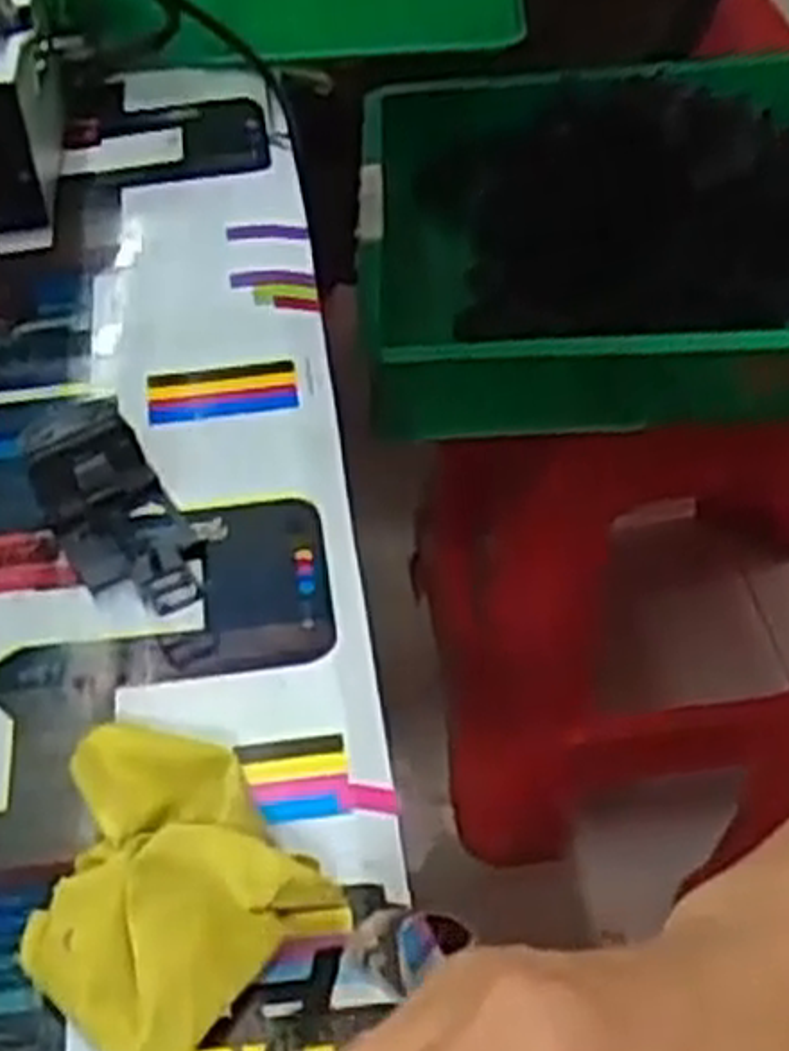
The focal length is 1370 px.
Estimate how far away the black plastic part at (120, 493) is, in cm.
52.6
